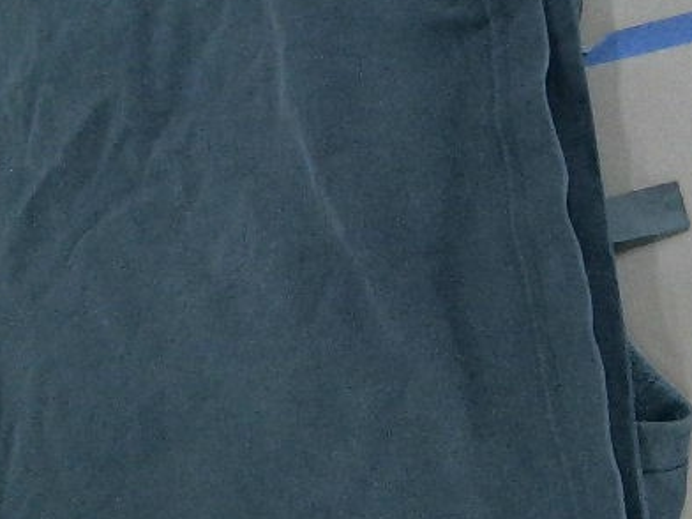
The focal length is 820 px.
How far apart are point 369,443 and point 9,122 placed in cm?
25.7

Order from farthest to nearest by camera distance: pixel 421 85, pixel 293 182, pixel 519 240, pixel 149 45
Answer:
pixel 149 45, pixel 293 182, pixel 421 85, pixel 519 240

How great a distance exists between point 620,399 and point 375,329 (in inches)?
3.66

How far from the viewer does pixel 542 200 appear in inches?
10.89

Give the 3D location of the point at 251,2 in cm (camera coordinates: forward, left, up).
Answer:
(34.3, 3.9, 10.6)

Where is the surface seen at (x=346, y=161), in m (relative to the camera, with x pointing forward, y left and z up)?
(0.310, 0.000, 0.037)

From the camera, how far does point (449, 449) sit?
28.8 centimetres

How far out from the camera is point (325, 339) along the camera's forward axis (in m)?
0.320

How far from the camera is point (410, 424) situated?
0.297m

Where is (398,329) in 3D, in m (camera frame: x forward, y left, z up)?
(0.299, -0.019, -0.026)

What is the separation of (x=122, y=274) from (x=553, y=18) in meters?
0.220

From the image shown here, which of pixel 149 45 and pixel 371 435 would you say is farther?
pixel 149 45

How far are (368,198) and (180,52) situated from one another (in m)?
0.120

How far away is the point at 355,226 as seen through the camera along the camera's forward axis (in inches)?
12.15

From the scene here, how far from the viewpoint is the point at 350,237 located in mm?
310

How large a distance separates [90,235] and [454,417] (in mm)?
203

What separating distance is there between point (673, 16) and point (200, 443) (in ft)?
0.817

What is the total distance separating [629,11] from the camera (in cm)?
27.6

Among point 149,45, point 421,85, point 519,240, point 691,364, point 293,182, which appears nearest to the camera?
point 691,364

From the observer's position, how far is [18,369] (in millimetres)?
417

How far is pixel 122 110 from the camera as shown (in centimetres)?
38.1

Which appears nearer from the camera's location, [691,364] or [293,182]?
[691,364]

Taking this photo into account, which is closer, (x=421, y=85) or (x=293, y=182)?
(x=421, y=85)
